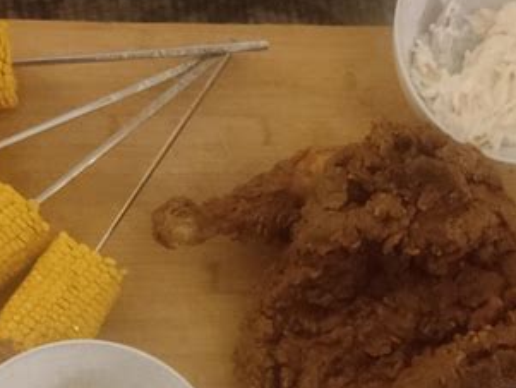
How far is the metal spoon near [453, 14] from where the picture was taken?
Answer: 1004 millimeters.
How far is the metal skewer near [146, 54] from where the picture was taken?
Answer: 972 millimeters.
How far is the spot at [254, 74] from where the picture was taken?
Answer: 998 millimeters.
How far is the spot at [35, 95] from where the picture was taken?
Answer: 974 millimeters.
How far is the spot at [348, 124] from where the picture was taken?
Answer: 1010 millimeters.
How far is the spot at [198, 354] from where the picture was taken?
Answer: 963 millimeters.
